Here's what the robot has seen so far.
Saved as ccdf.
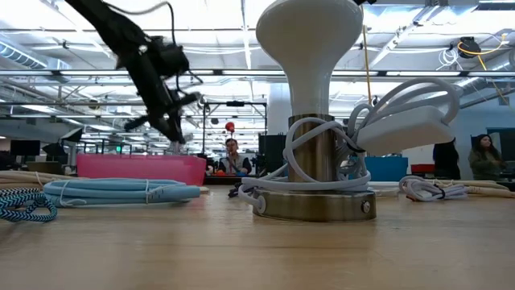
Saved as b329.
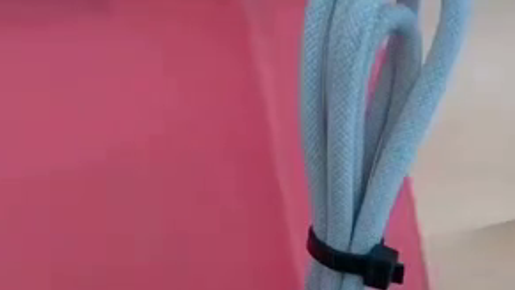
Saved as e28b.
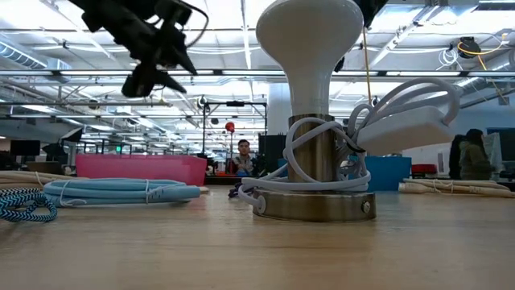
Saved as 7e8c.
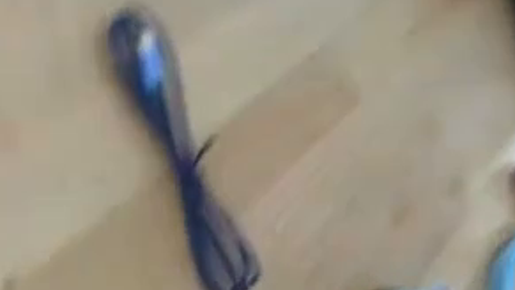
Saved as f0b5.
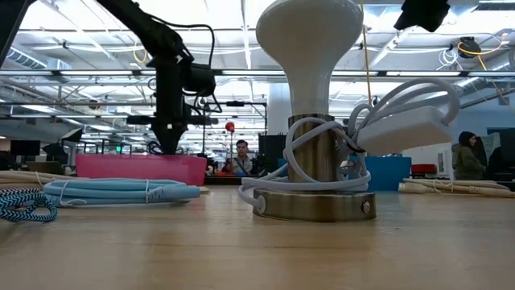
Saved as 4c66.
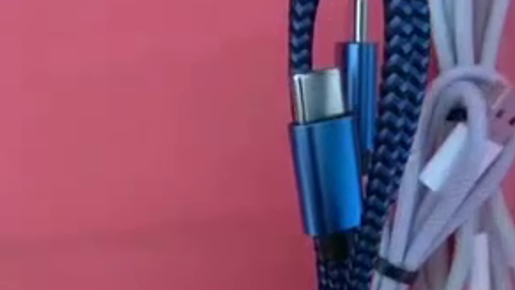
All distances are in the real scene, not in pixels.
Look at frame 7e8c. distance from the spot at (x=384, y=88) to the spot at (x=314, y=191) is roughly 11.4 centimeters
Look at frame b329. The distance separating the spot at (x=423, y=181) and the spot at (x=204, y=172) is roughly 9.1 centimeters.
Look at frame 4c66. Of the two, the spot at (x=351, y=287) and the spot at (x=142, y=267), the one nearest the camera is the spot at (x=351, y=287).
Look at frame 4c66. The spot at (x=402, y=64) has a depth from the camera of 8.6 centimeters.
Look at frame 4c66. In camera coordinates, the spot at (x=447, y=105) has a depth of 14.5 centimeters.
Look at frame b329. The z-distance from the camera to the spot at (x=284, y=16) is 21.9 centimeters.
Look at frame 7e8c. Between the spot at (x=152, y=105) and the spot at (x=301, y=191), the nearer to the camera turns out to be the spot at (x=152, y=105).
